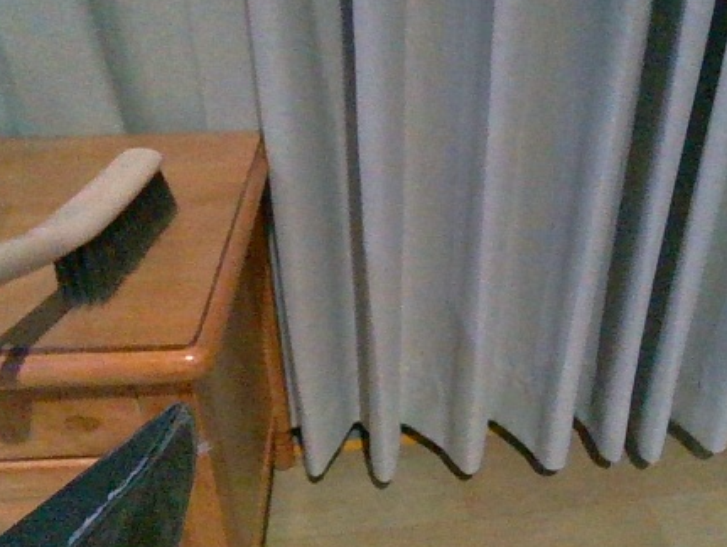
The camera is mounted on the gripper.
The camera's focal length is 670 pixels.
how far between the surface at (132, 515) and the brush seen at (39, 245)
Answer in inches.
~14.1 in
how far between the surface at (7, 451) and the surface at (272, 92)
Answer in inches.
~15.9 in
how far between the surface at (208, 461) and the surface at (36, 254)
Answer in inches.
~6.8 in
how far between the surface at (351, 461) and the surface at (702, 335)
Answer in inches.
~21.0 in
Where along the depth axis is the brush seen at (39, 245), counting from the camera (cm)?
The depth is 40.2 cm.
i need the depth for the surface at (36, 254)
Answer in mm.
The depth is 398 mm.
